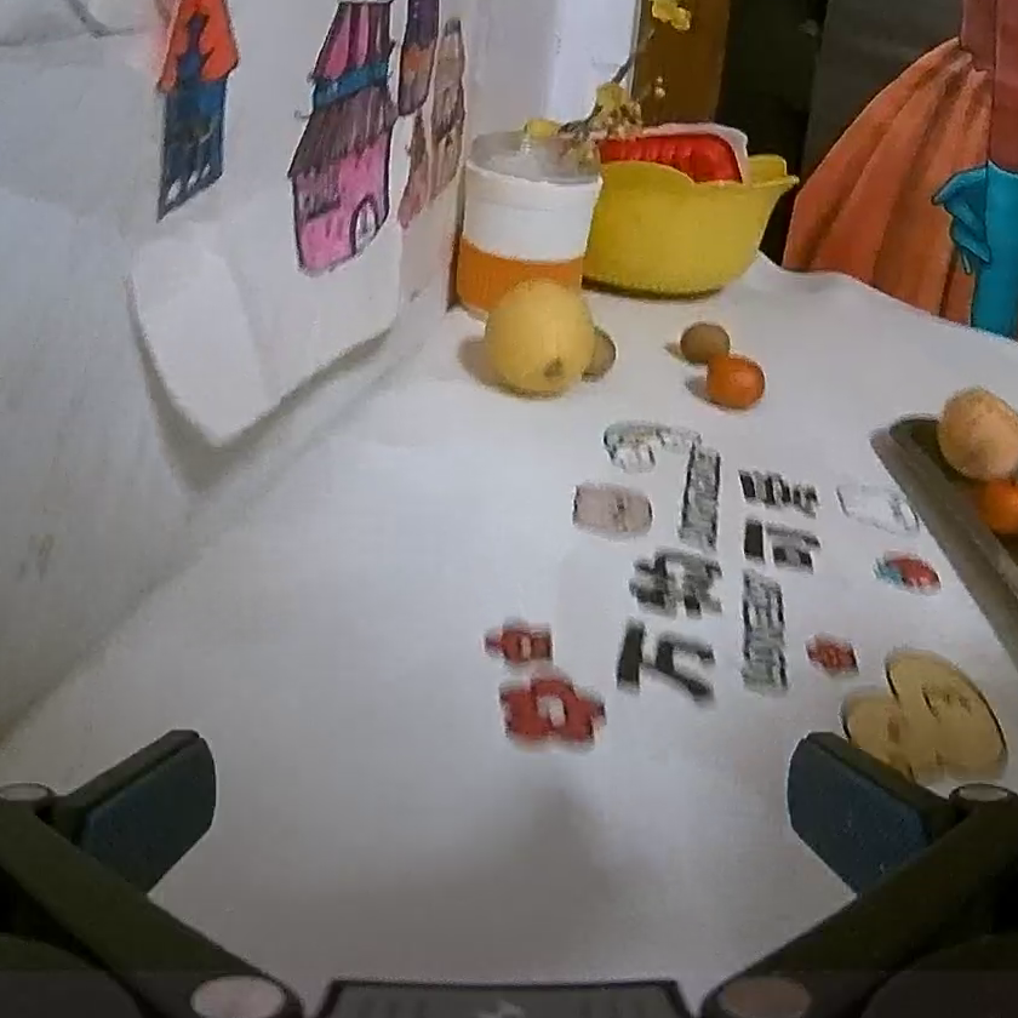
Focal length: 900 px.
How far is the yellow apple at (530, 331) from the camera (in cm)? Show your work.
Physical size: about 5.9 cm
Opposite edges: (507, 291), (565, 393)
Size in the image = sqrt((565 - 507)^2 + (393 - 291)^2) = 117 px
Distance = focal length * physical size / size in the image = 900 * 5.9 / 117 = 45.4 cm
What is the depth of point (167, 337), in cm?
26.0
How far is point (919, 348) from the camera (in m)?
0.610
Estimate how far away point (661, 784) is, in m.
0.239
